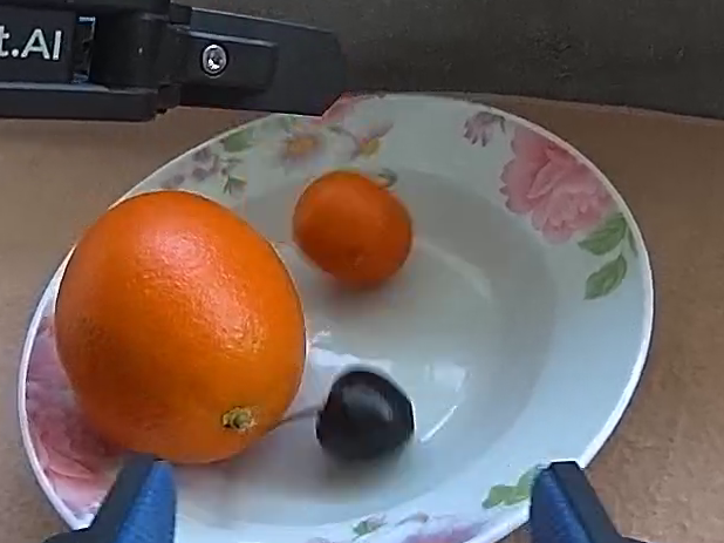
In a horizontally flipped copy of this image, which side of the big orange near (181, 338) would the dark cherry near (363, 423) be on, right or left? left
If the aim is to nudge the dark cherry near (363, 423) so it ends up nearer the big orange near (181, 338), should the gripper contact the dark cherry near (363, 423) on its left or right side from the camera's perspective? right
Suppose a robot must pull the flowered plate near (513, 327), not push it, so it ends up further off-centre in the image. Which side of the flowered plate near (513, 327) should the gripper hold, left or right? right
